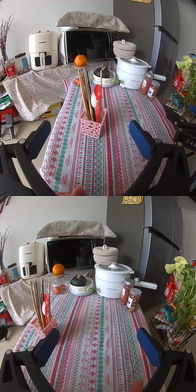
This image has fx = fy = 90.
19 inches: is the tablecloth at (87, 158) farther than that from the camera?

no

The air fryer at (43, 50) is further than the surface at (73, 150) by how much? Round it. Say it as you would aloud.

eight inches

Could you check if the pink holder at (93, 122) is closer to the camera than 20 inches?

yes

Camera distance of the surface at (153, 69)? Round it. Say it as you would aloud.

twenty-six inches

I'm wondering how far the tablecloth at (87, 158) is from the surface at (69, 101). Round it. Say it as you would aloud.

twelve inches

How far is the surface at (69, 101) from where the picture was taken? Round it. Say it as you would aloud.

nineteen inches

Can you estimate how far the pink holder at (93, 122) is from the air fryer at (43, 50)? Round it. Say it as you would aloud.

twenty-three inches

Seen from the camera, which is farther off, the surface at (41, 111) or the surface at (108, 114)?

the surface at (41, 111)

